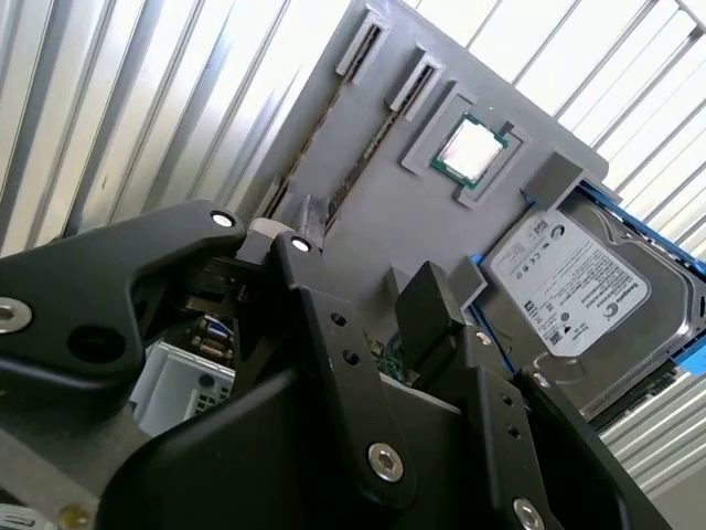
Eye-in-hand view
The distance from the camera to the surface at [632, 154] is 11.9 in.
The camera is separated from the surface at [627, 348] by 8.0 in.
The picture puts the surface at [213, 250] at a depth of 3.8 in.
Out of the surface at [577, 35] and the surface at [235, 277], closest to the camera is the surface at [235, 277].
The estimated depth of the surface at [263, 244] from the camera is 4.6 in.
